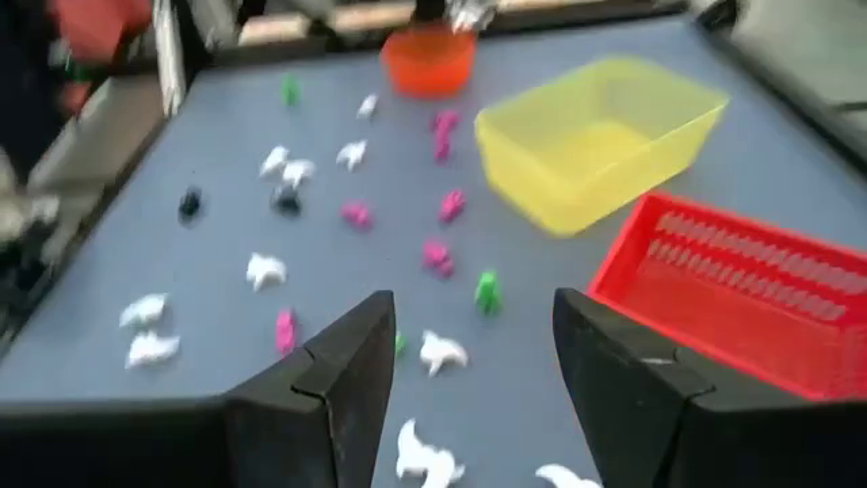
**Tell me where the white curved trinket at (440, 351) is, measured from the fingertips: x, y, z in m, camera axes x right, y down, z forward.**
-0.004, 0.053, 0.189

